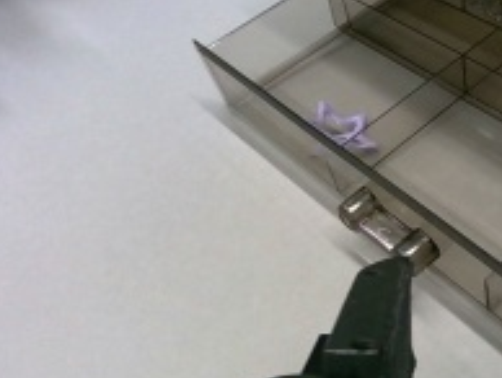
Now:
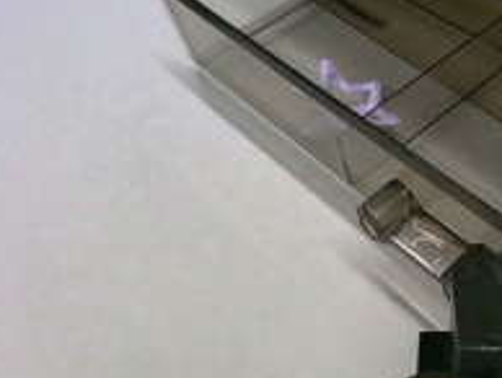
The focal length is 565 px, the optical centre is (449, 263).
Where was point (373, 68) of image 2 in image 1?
[385, 85]
